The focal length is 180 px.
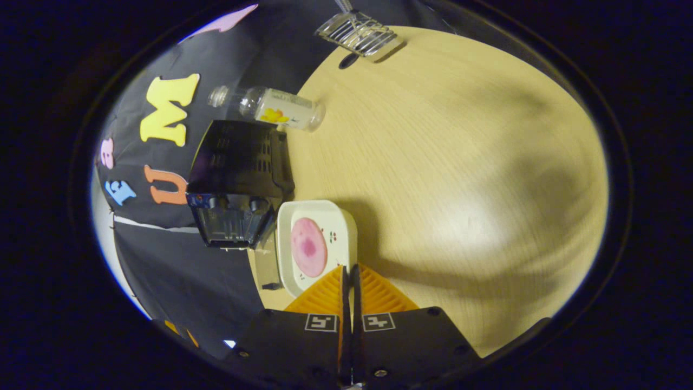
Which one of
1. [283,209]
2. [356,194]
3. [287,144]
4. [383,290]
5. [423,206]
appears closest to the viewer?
[383,290]

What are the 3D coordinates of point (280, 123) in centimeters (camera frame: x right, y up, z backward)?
(-9.5, 12.5, -21.4)

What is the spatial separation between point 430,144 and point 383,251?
0.360 ft

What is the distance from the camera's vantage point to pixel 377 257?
15.0cm

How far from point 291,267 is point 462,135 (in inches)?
10.79

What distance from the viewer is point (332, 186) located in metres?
0.210

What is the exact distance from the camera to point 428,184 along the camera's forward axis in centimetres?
11.9

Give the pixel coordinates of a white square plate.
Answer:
(338, 227)

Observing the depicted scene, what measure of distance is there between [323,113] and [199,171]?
0.729 ft

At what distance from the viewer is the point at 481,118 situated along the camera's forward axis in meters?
0.083

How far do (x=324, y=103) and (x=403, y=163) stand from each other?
7.79 inches

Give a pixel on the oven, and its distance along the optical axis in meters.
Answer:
[238, 173], 0.236 meters

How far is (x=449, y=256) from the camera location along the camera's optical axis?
0.331 ft

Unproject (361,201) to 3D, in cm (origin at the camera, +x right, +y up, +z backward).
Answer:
(1.5, -0.2, -17.1)

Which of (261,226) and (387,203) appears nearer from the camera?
(387,203)

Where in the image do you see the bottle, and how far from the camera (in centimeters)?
(270, 108), 18.6 centimeters

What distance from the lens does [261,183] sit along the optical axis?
25.2cm

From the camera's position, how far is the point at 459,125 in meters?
0.098

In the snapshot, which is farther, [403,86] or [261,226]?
[261,226]

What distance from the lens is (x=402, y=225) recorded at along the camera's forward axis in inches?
5.31
